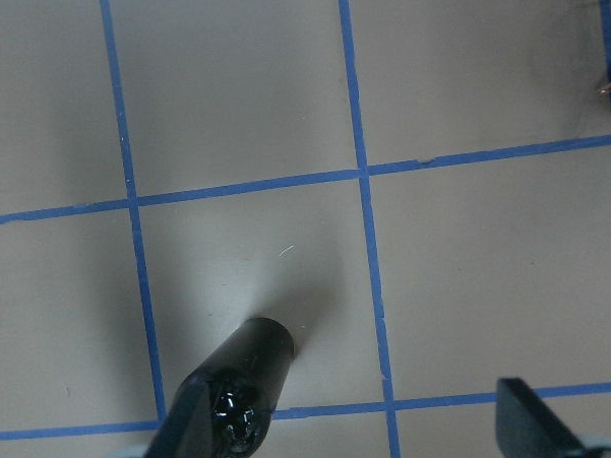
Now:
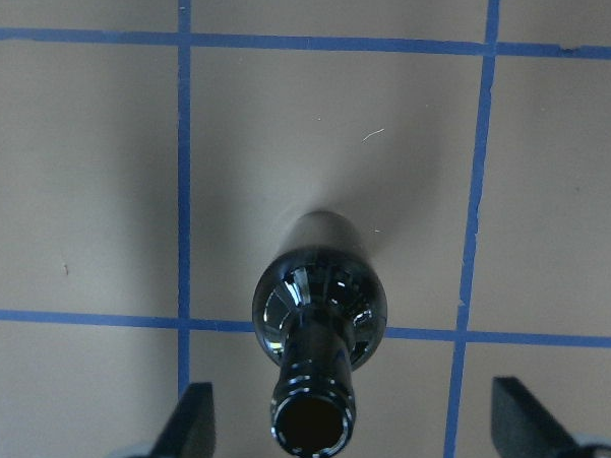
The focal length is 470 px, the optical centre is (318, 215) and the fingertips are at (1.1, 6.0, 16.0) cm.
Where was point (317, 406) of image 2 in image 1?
out of view
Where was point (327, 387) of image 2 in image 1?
out of view
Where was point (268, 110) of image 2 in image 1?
[202, 245]
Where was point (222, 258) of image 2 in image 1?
[185, 366]
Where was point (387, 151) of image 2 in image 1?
[299, 263]
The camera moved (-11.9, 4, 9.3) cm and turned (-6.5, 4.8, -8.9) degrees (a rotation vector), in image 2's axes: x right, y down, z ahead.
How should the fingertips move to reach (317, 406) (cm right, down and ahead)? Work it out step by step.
Match in image 1: out of view, so can't triangulate
Estimated depth: about 15.5 cm
Right of the camera = (x - centre x) * depth / focal length = (317 - 318) * 15.5 / 470 = 0.0 cm
Down from the camera = (y - centre y) * depth / focal length = (406 - 215) * 15.5 / 470 = 6.3 cm
Offset = (right, down, depth) - fingertips = (0.0, 6.3, 15.5) - (1.1, 6.0, 16.0) = (-1.1, 0.3, -0.5) cm
Between the fingers? yes
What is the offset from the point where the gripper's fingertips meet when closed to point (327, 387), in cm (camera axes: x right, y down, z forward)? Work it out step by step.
Match in image 1: out of view, so can't triangulate
Estimated depth: about 15.8 cm
Right of the camera = (x - centre x) * depth / focal length = (327 - 318) * 15.8 / 470 = 0.3 cm
Down from the camera = (y - centre y) * depth / focal length = (387 - 215) * 15.8 / 470 = 5.8 cm
Offset = (right, down, depth) - fingertips = (0.3, 5.8, 15.8) - (1.1, 6.0, 16.0) = (-0.8, -0.2, -0.2) cm
Between the fingers? yes
